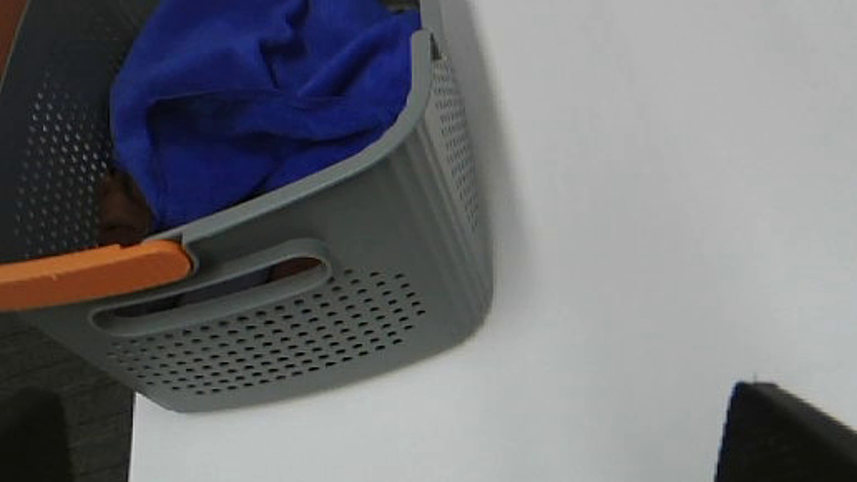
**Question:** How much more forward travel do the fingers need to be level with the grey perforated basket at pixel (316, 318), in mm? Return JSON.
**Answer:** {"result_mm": 272}

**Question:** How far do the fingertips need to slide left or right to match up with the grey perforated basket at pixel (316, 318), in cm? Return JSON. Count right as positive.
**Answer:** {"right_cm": -3.6}

